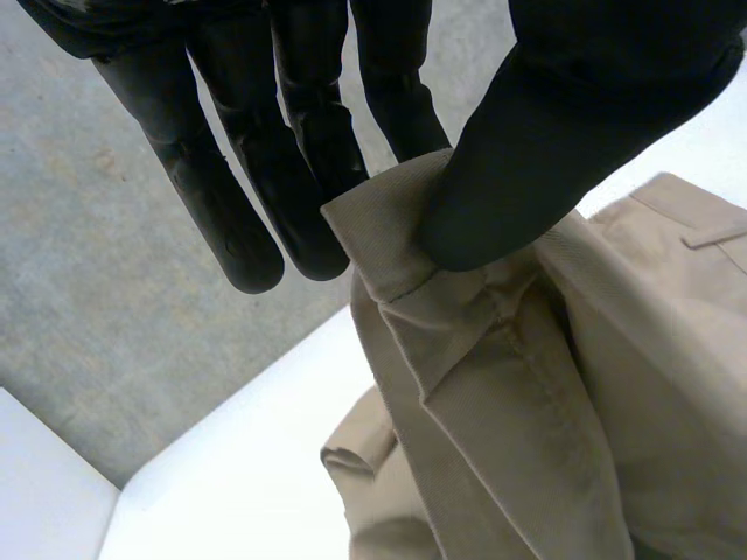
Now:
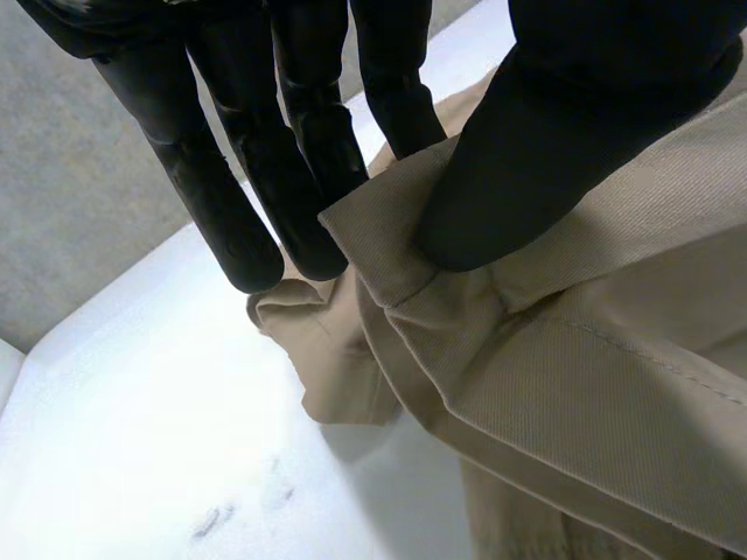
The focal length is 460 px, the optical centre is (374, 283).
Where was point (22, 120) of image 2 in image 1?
[146, 282]
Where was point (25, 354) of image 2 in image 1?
[119, 489]
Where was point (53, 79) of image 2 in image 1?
[174, 248]
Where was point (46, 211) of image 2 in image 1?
[154, 357]
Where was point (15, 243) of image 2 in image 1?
[126, 385]
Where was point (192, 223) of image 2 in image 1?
[276, 364]
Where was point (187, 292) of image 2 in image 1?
[276, 440]
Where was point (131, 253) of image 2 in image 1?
[220, 392]
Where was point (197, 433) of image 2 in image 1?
out of view
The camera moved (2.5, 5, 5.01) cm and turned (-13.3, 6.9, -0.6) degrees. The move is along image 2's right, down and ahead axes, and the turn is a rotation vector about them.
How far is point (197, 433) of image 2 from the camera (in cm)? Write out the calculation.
In image 1: out of view, so can't triangulate
Depth by eye ≈ 32.1 cm
